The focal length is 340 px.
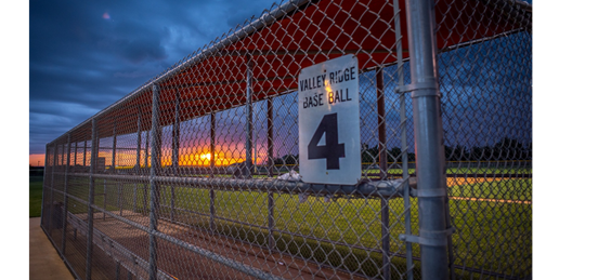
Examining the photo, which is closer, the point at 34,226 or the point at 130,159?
the point at 130,159

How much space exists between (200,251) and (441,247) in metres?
1.74

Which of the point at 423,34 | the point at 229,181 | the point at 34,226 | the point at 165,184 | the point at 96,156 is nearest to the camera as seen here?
the point at 423,34

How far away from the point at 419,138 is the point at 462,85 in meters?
0.80

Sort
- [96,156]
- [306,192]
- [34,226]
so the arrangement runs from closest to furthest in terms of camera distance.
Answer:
[306,192] < [96,156] < [34,226]

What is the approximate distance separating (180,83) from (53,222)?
329 inches

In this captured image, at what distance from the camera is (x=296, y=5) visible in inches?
71.4

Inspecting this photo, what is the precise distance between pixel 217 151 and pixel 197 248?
715mm

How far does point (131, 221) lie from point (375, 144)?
112 inches

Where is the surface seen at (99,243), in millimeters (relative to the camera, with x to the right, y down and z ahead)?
(-3358, 1747, 5635)

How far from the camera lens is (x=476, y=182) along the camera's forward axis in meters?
1.80

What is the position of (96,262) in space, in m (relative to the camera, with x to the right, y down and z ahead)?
(-3.64, 2.20, 6.04)

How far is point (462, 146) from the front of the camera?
1777 millimetres

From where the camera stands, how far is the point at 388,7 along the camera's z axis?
3.82 m

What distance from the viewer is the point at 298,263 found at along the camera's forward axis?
18.7 feet

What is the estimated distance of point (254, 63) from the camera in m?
5.33

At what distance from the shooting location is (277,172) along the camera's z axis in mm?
1876

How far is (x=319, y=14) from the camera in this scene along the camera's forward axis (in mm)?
3763

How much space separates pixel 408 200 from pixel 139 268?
10.7 feet

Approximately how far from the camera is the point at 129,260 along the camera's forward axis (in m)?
3.78

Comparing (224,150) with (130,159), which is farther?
(130,159)

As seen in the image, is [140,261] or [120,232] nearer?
[140,261]

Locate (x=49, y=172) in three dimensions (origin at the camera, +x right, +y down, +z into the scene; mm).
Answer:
(-8181, 1067, 10850)
